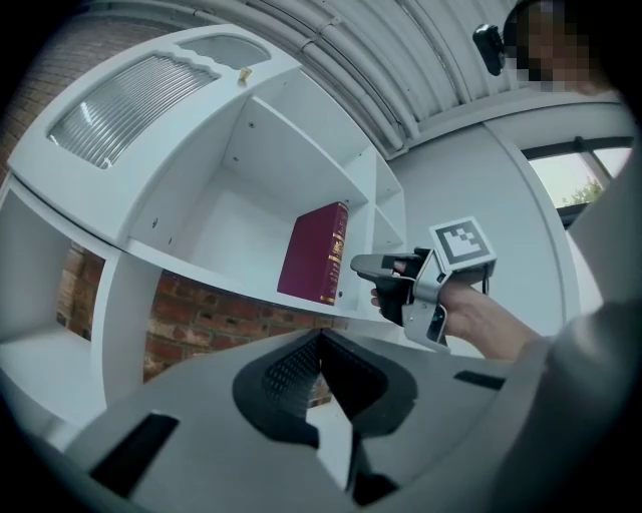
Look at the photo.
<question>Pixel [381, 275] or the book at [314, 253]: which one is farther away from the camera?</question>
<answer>book at [314, 253]</answer>
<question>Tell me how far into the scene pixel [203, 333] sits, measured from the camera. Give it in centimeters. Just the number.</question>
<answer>34.0</answer>
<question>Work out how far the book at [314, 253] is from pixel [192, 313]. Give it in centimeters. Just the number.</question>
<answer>37.9</answer>
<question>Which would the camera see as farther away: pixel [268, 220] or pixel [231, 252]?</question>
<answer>pixel [268, 220]</answer>
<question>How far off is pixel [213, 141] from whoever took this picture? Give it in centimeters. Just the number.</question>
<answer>20.2</answer>
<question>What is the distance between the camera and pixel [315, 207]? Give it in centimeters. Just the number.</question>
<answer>49.8</answer>
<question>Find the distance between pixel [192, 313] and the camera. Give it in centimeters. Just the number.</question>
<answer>33.0</answer>
